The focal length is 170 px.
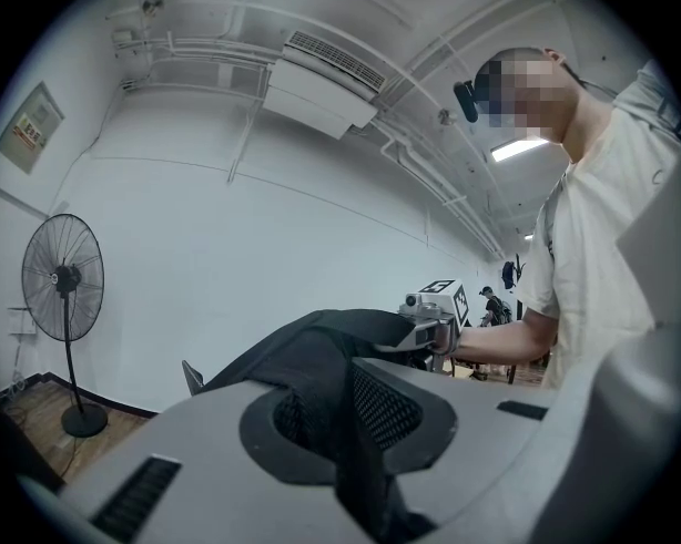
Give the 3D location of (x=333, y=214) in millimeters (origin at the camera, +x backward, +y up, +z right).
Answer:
(-1639, 584, -72)

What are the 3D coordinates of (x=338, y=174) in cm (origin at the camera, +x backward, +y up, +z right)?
(-172.9, 110.0, -1.7)

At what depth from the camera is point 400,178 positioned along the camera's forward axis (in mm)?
2304

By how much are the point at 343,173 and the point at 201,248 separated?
1.61 meters

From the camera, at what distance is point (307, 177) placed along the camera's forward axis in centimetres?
153.5

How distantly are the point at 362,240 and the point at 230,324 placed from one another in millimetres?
1463

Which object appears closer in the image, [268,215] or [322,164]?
[268,215]

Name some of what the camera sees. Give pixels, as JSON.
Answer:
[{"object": "bag", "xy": [363, 431]}]

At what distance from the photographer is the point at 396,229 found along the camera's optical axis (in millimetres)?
2096

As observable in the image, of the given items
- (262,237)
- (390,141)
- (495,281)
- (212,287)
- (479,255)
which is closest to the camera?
(212,287)

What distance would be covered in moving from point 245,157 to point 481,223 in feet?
12.27

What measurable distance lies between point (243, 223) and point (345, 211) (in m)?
1.01

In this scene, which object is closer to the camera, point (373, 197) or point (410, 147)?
point (410, 147)

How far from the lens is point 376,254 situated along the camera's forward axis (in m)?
1.87

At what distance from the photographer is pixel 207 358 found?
970mm

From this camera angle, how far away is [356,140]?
1.94m

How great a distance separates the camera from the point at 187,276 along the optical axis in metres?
0.97

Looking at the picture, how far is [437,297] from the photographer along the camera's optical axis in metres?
0.24
